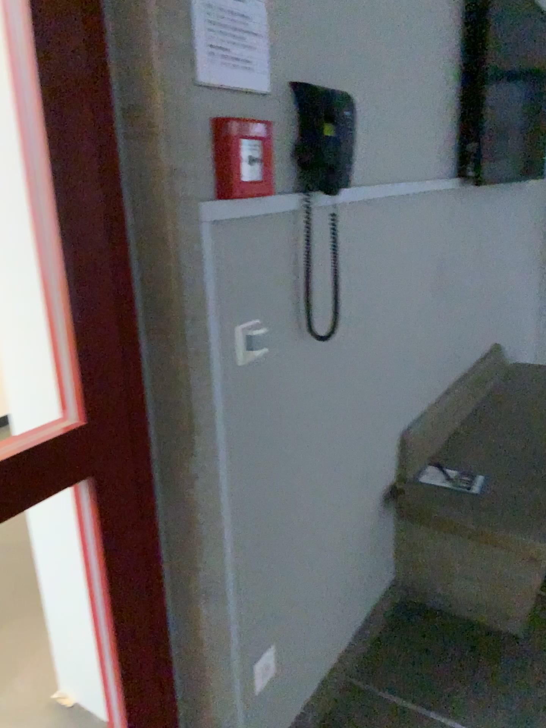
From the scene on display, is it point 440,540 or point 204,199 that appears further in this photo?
point 440,540

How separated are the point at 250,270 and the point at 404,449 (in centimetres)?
117

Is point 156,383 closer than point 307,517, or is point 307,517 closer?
point 156,383

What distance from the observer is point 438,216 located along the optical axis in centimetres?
227

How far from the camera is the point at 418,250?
6.99 ft

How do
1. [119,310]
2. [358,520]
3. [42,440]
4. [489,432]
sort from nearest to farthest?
[42,440], [119,310], [358,520], [489,432]

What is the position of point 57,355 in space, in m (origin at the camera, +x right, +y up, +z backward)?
(-0.33, 0.00, -0.94)

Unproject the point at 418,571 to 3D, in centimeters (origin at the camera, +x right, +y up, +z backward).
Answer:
(50, -74, -209)

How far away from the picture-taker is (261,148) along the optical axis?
44.2 inches

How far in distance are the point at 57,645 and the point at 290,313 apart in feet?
4.00

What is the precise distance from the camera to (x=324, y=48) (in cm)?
140

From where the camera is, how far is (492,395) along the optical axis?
2.73 m

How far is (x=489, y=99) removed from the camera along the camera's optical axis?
3600 millimetres

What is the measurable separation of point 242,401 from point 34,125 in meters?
0.65

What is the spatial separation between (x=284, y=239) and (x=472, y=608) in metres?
1.43

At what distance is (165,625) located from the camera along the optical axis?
1.20 m

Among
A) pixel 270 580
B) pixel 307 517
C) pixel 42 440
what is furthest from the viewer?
pixel 307 517

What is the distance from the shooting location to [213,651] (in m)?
1.25

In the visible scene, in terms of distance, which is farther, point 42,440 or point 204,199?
point 204,199

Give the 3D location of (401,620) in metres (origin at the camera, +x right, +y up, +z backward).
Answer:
(0.44, -0.89, -2.04)

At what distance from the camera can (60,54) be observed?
837mm

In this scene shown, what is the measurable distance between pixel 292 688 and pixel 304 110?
146 centimetres

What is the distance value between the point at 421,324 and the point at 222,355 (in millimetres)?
1249
